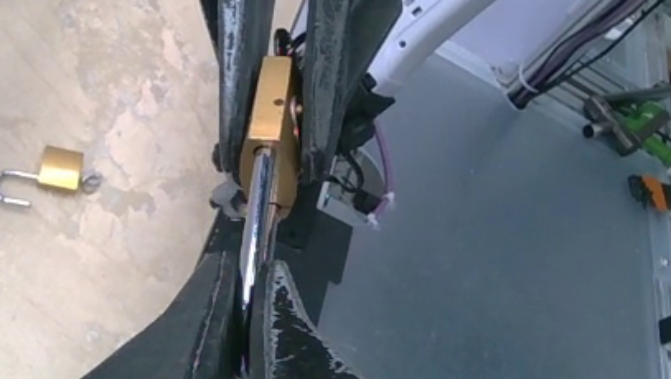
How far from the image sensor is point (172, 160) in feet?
2.07

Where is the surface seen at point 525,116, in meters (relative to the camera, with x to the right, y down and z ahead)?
(0.237, -0.094, 0.909)

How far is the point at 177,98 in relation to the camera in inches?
26.32

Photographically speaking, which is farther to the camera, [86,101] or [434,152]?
[434,152]

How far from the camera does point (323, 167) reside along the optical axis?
17.0 centimetres

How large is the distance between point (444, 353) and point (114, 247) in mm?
312

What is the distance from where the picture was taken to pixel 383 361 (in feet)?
2.06

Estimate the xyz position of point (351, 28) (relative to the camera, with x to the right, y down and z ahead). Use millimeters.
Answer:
(4, -37, 163)

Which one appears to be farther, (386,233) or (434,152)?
(434,152)

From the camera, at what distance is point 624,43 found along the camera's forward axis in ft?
3.65

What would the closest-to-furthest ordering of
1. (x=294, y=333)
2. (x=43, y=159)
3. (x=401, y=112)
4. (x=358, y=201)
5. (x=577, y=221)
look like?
(x=294, y=333) → (x=43, y=159) → (x=358, y=201) → (x=401, y=112) → (x=577, y=221)

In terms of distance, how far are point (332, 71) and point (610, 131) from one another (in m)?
0.87

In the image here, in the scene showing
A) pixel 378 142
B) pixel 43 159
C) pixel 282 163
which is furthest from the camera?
pixel 378 142

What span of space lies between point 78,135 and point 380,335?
1.040 feet

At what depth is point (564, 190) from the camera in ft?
2.86

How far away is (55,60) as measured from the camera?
2.036ft

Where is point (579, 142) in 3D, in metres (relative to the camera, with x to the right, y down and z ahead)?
(0.313, -0.062, 0.936)

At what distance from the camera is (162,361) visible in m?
0.09

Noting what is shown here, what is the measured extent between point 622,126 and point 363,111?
0.52 m

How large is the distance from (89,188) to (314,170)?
0.45m

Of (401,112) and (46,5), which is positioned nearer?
(46,5)

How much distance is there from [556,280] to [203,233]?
397 mm

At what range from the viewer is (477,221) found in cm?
77.1
